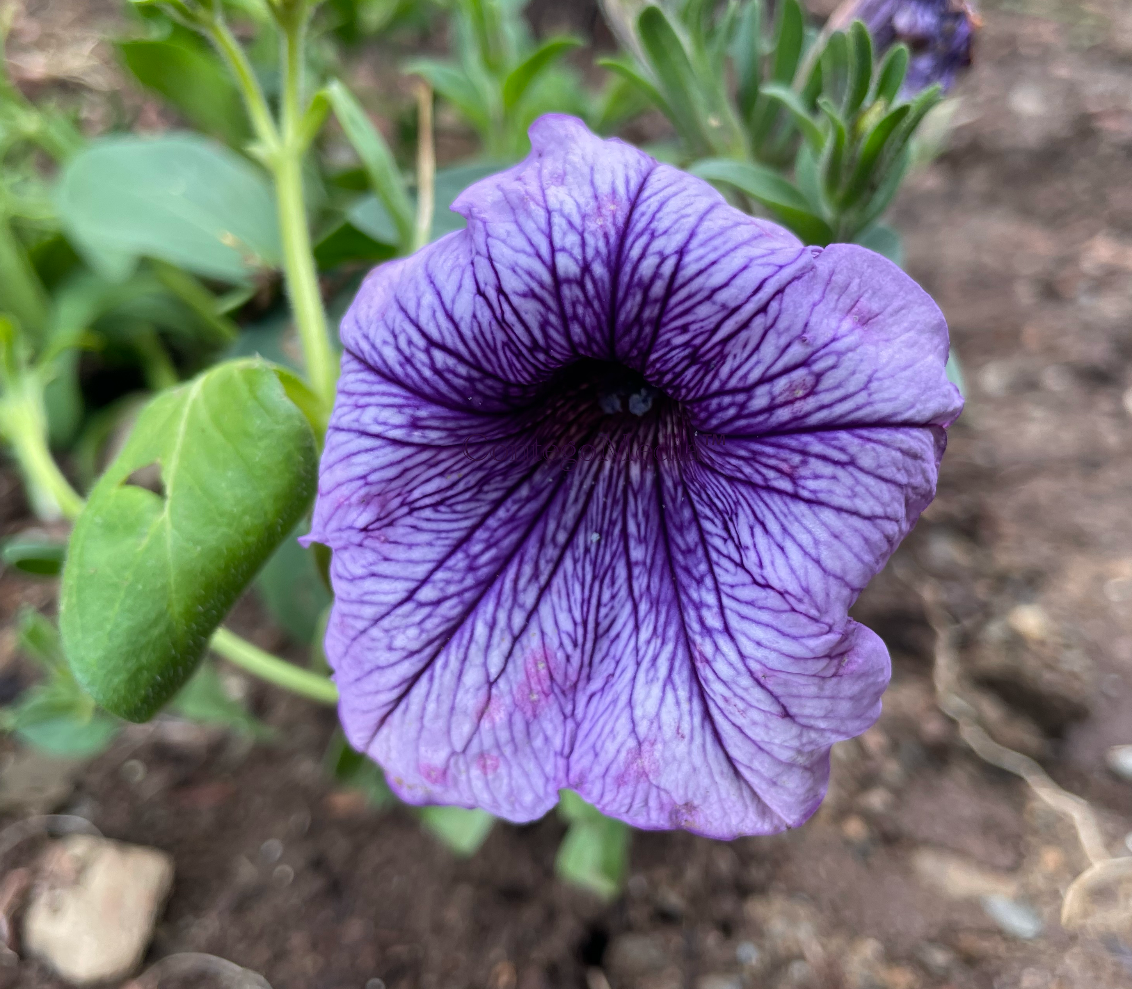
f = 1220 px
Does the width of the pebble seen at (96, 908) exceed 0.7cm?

yes

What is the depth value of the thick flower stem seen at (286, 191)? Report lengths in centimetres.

14.7

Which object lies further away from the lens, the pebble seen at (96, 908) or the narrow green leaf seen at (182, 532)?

pebble

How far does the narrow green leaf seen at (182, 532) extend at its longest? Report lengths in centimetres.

3.7

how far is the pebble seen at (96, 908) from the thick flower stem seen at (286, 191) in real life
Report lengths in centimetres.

9.8

